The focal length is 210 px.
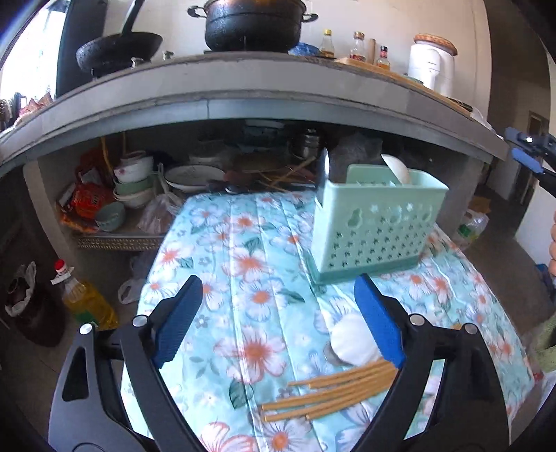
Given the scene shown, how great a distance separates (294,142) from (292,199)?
49.4 cm

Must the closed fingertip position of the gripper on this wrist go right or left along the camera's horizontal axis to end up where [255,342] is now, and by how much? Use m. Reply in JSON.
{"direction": "left", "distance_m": 0.025}

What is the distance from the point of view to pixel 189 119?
0.34 m

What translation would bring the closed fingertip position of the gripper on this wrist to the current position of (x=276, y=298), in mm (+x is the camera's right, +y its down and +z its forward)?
(-3, 57, 115)

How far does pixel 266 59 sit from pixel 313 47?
0.60 meters

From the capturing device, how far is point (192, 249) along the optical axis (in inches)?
11.68

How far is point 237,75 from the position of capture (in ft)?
0.90

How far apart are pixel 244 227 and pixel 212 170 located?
42.3cm

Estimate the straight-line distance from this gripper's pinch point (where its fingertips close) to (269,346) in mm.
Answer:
114

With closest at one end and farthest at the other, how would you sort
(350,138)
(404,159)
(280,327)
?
(280,327), (350,138), (404,159)

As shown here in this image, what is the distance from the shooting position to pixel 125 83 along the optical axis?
0.773ft

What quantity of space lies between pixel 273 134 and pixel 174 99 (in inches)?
19.21

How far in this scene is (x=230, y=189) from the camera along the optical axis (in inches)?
18.13

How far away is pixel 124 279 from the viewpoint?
2.476ft

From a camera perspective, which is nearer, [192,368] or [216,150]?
[192,368]

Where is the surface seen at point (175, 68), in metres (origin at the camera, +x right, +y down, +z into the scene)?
(-0.166, -0.245, 0.246)

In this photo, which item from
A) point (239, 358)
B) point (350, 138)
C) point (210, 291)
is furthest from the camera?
point (350, 138)

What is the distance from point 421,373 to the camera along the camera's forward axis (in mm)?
40

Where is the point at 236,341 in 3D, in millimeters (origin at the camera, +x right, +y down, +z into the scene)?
(-44, 123, 191)

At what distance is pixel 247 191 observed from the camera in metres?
0.47

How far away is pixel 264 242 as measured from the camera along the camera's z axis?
329 mm

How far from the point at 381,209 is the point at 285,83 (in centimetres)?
24.2

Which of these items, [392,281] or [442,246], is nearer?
[392,281]

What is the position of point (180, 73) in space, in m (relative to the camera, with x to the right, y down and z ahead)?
(-0.159, -0.235, 0.253)

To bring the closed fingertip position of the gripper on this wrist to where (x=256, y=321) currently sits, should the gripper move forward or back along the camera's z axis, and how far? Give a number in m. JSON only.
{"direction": "forward", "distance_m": 0.085}

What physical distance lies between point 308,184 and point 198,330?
18.69 inches
